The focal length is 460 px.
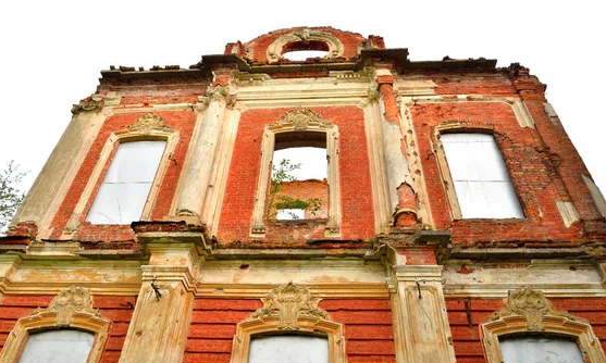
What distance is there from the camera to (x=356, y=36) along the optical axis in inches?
467

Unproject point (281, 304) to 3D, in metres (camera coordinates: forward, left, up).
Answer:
(6.46, 0.31, -1.74)

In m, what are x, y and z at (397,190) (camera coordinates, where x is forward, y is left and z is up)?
(7.44, -1.54, -0.15)

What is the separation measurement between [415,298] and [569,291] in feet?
7.55

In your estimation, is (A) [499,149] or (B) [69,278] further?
(A) [499,149]

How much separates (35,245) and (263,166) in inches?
157

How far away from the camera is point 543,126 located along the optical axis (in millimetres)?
8925

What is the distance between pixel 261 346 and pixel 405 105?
19.1 ft

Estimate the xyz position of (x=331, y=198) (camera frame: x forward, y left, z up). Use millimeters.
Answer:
(7943, -491, -293)

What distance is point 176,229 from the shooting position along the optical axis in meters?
6.70

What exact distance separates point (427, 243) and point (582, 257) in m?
2.32

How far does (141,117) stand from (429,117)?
608 centimetres

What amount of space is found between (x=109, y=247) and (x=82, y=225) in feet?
3.18

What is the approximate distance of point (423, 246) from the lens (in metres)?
6.42

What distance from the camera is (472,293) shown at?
6.45 m

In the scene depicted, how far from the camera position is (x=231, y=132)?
9.28 m

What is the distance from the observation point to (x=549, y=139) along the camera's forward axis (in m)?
8.66

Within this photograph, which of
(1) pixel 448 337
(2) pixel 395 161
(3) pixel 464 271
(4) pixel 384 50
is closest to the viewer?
(1) pixel 448 337

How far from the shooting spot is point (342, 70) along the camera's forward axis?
34.3 ft

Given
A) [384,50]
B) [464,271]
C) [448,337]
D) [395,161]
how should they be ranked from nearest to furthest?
[448,337], [464,271], [395,161], [384,50]

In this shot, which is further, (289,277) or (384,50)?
(384,50)

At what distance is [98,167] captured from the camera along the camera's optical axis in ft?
29.4

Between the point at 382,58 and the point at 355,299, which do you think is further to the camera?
the point at 382,58
